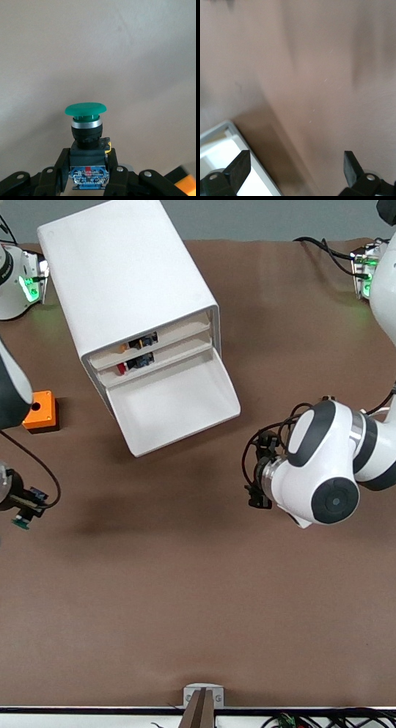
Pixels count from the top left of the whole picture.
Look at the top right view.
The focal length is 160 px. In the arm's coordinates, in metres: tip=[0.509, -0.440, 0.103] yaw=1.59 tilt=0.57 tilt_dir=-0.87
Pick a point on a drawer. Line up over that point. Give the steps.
Drawer: at (224, 139)
Where the gripper would land: (331, 111)
Offset right in the image ≈ -0.242 m
Offset up in the image ≈ -0.110 m
Image right, in the arm's axes = (cos(yaw), sin(yaw)) = (cos(1.59), sin(1.59)) = (-0.019, 1.000)
Image up, in the arm's axes = (-sin(yaw), cos(yaw)) = (-1.000, -0.019)
Move = offset right × image right + offset up × image up = -0.242 × (-0.019, 1.000) + (-0.110) × (-1.000, -0.019) = (0.115, -0.240) m
Goal = tip + move = (0.509, -0.440) + (0.115, -0.240) = (0.624, -0.680) m
Length of the move = √(0.115² + (-0.240)²) = 0.266 m
Lined up to begin with (within 0.02 m)? 0.266 ≥ 0.02, so no
